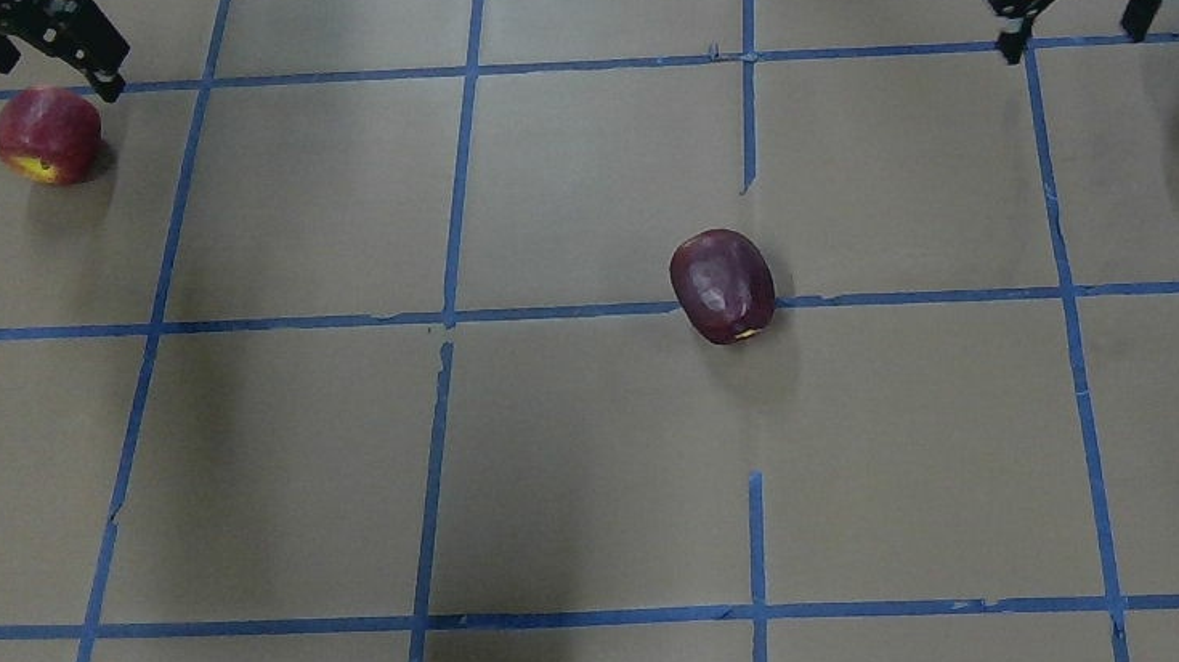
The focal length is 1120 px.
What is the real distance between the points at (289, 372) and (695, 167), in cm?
36.5
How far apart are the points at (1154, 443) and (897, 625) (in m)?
0.236
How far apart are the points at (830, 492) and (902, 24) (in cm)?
43.1
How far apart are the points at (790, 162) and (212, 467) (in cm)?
51.4
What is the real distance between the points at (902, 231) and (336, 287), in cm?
46.0
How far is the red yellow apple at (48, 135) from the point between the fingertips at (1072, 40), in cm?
79.8
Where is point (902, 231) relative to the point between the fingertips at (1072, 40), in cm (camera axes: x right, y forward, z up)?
-8.6, 16.7, -11.2
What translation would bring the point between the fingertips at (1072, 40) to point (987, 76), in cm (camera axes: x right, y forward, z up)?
-0.4, 22.3, 2.6
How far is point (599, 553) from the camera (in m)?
0.807
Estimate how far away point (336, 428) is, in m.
0.862
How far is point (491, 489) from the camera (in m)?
0.834
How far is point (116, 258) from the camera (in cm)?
93.8
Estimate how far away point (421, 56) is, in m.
1.000
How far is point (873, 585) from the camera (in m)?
0.789
